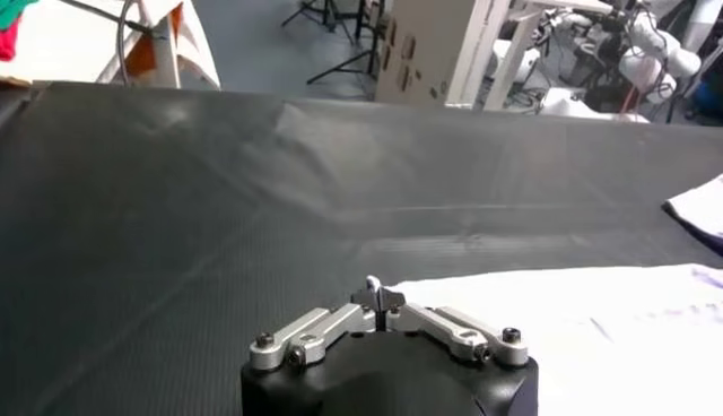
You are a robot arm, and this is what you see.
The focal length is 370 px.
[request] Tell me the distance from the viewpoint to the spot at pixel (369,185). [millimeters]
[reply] 308 millimeters.
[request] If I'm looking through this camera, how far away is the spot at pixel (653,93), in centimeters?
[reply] 186.1 centimeters.
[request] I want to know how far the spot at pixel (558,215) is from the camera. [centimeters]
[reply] It's about 32.3 centimeters away.
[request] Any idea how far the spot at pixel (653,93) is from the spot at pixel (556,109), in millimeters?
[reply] 444 millimeters or so.
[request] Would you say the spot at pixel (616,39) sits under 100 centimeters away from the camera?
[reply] No.
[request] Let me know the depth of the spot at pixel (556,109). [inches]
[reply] 79.4 inches, roughly.
